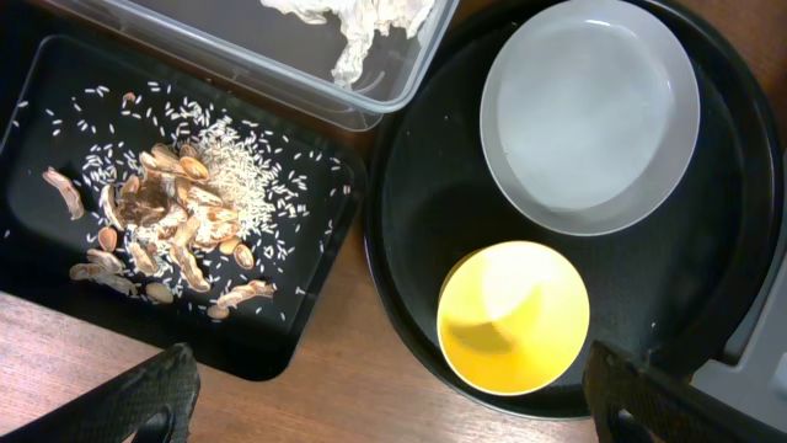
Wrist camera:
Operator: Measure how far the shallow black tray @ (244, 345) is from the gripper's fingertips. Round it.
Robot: Roughly 0.27 m.
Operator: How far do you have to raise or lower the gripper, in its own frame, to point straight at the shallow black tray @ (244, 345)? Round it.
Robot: Down 0.16 m.
